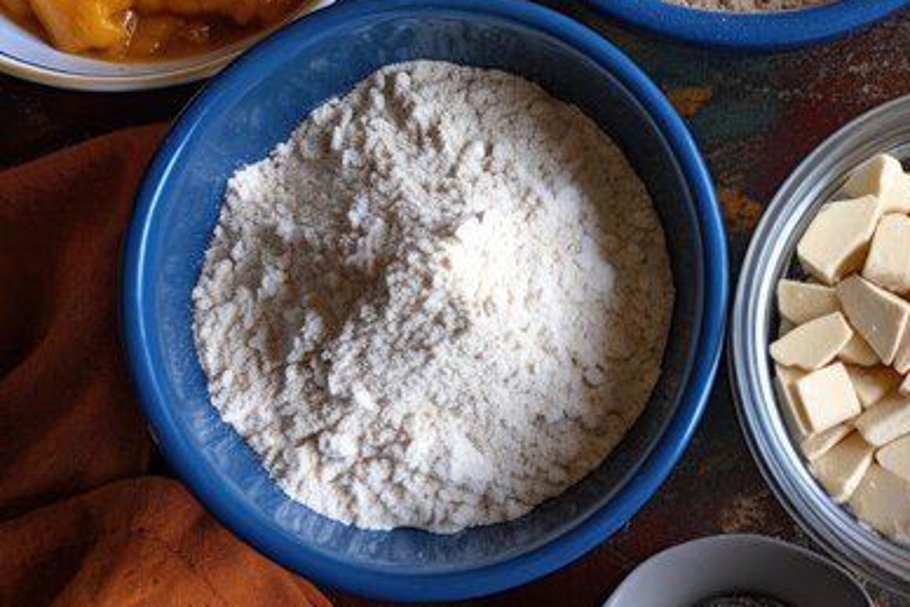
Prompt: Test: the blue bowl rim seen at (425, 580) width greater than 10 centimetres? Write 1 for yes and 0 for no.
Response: 1

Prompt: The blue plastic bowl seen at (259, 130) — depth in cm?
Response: 64.2

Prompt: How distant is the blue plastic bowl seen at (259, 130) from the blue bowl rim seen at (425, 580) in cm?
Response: 14.2

